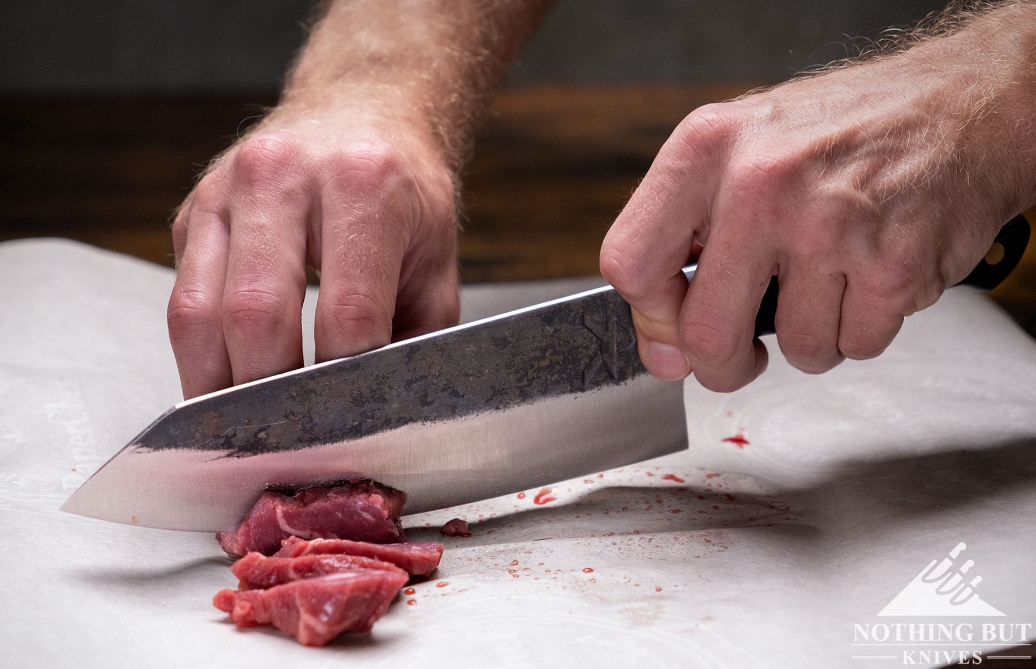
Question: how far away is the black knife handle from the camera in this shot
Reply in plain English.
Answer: Roughly 485 mm from the viewpoint.

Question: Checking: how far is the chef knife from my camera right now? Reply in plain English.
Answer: Maybe 463 mm.

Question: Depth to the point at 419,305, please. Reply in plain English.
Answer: Maybe 520 mm.

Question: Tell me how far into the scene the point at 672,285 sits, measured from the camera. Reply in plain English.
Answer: It's 452 mm away.

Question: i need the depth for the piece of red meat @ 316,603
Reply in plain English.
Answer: It's roughly 399 mm from the lens.

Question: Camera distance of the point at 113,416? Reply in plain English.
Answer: Looks like 536 mm.

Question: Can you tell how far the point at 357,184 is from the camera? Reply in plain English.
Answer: Roughly 469 mm.

